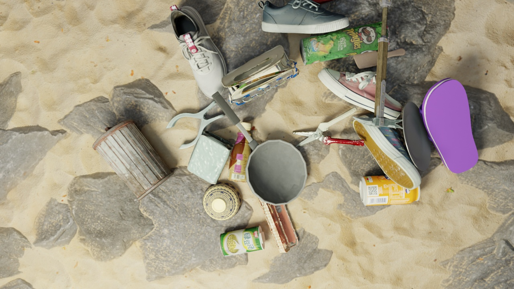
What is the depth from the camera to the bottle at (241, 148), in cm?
103.0
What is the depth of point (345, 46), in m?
0.925
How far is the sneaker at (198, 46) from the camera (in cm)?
97.6
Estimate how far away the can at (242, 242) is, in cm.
105.2
